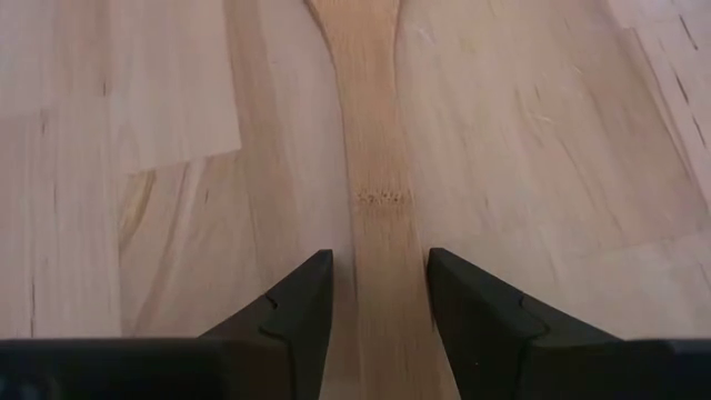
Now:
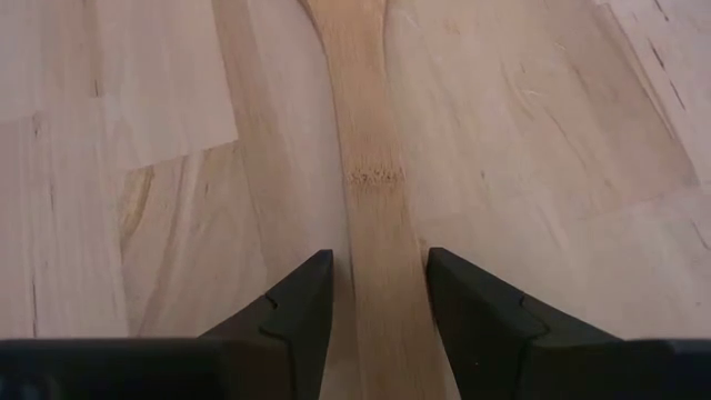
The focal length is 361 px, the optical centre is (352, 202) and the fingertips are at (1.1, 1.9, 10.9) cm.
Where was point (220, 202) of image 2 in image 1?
[219, 212]
